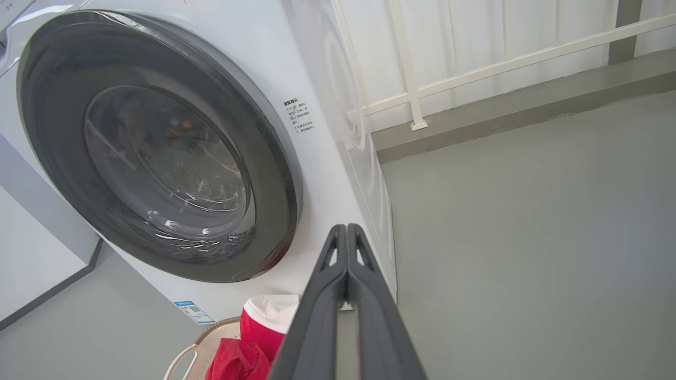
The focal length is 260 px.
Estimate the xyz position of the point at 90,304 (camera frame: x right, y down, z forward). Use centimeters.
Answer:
(-104.4, 49.0, 106.9)

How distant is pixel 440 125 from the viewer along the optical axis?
105.8cm

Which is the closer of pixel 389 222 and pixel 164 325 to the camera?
pixel 389 222

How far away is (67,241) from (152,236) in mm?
1289

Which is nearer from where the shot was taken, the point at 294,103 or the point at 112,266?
the point at 294,103

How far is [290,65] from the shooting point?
30.9cm

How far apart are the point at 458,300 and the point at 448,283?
45 mm

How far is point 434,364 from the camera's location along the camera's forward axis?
0.425m

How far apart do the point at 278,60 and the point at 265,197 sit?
0.180 m

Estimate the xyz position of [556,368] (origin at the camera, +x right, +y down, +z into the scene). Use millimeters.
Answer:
(326, 259, 356)

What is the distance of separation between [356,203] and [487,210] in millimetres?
458

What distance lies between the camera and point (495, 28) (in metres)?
0.909

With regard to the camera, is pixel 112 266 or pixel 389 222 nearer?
pixel 389 222

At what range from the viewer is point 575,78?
97.2cm

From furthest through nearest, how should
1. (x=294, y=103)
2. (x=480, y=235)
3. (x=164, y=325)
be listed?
(x=164, y=325) > (x=480, y=235) > (x=294, y=103)

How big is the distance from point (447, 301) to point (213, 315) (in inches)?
21.92

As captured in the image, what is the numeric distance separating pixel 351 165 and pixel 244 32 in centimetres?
22.8

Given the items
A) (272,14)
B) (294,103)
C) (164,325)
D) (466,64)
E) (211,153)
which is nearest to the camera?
(272,14)

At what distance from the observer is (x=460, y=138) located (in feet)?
3.347

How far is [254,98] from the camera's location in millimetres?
310

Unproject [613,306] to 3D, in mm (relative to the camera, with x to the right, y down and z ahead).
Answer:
(452, 186, 388)

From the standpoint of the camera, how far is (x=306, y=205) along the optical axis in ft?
1.368

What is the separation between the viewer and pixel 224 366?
369 millimetres
